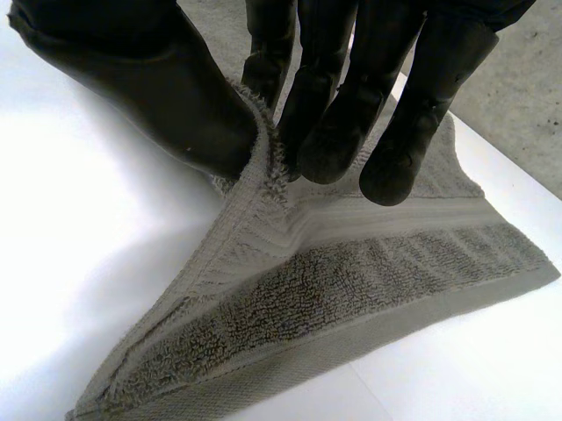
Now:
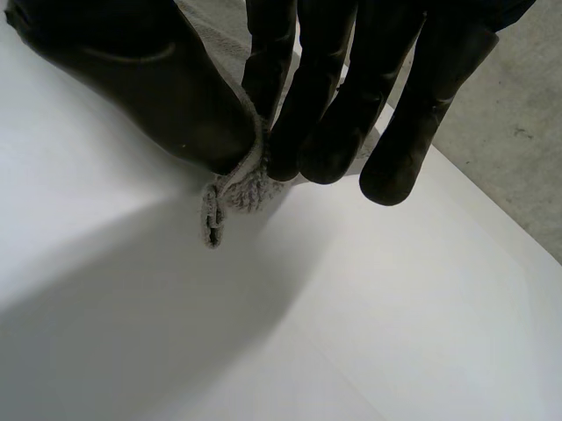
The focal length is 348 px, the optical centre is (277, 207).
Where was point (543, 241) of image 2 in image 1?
out of view
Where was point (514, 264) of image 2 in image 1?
out of view
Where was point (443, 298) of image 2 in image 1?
out of view
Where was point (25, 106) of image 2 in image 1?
[179, 217]
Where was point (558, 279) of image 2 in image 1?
out of view
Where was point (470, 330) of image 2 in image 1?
out of view
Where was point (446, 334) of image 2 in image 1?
out of view
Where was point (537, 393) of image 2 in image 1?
out of view
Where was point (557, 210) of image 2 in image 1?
out of view
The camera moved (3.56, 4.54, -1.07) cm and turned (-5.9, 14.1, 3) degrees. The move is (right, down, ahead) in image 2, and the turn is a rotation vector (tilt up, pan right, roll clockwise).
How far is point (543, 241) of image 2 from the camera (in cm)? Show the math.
Match in image 1: out of view, so can't triangulate
Depth ≈ 59.2 cm
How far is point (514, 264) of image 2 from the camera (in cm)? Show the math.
Match in image 1: out of view, so can't triangulate
Depth ≈ 45.8 cm
